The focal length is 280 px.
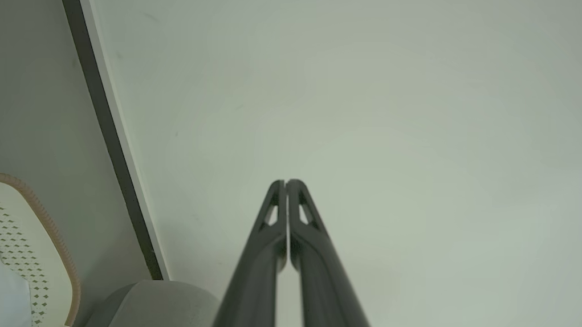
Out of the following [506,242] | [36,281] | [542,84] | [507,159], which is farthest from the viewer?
[506,242]

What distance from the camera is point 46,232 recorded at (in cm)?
39.6

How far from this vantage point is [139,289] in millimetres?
670

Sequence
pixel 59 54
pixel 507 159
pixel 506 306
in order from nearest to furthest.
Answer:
pixel 59 54
pixel 507 159
pixel 506 306

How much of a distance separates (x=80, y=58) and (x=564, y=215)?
1412mm

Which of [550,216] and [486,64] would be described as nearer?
[486,64]

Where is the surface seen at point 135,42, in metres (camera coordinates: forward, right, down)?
(0.620, -0.358, -0.280)

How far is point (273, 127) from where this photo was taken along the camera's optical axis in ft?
2.363

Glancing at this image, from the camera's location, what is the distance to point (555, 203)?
2.668 ft

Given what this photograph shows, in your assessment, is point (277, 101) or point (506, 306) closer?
point (277, 101)

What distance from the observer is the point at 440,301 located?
1029mm

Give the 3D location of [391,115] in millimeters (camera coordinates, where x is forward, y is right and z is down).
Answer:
(708, 255, -120)

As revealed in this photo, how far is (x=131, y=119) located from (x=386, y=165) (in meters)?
0.690

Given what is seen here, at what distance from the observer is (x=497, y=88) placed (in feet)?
2.198

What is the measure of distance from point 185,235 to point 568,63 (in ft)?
3.683

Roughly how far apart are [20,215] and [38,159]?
0.212 m

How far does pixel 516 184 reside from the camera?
78.6 cm

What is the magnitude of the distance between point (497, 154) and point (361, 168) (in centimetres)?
36.1

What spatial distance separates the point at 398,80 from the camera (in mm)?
668

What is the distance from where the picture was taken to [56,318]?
422 millimetres

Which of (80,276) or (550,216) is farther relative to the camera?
(550,216)

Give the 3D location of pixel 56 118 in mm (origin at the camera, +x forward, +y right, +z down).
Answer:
(569, -508, -99)

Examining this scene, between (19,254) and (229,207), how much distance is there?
19.45 inches
